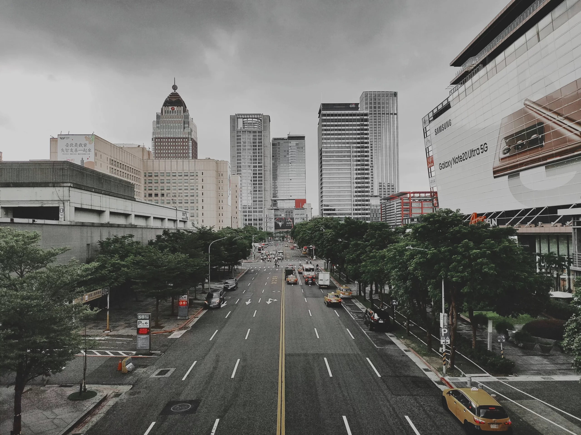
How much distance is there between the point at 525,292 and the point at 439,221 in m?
6.68

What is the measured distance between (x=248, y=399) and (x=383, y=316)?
17.3 metres

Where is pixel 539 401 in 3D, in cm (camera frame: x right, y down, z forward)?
(1271, 940, 1694)

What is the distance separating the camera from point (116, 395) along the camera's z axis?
17.5 meters

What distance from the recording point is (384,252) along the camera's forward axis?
3183 cm

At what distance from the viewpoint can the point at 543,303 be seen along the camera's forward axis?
20859 millimetres

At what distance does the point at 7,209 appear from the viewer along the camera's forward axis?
39.2 m

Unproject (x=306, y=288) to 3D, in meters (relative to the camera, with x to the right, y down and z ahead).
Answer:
(2.64, 11.66, 54.00)

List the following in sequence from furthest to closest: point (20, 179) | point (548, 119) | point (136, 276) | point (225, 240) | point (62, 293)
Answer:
point (225, 240)
point (548, 119)
point (20, 179)
point (136, 276)
point (62, 293)

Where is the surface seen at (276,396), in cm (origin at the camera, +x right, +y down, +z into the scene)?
(-73, 917, 1695)

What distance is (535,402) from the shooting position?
1680 cm

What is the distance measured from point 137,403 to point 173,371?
12.9ft

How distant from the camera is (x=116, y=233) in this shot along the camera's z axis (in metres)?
43.8

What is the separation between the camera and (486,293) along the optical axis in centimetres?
2028

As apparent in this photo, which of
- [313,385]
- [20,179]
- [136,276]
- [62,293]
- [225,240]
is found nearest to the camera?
[62,293]

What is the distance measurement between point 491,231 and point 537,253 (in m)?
28.8

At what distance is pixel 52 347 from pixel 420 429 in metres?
15.8

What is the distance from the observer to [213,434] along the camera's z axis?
537 inches

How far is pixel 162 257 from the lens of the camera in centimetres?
3303

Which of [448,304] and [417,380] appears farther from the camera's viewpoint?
[448,304]

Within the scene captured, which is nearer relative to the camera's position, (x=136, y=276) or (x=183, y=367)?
(x=183, y=367)

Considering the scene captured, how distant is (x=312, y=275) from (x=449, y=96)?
5372cm
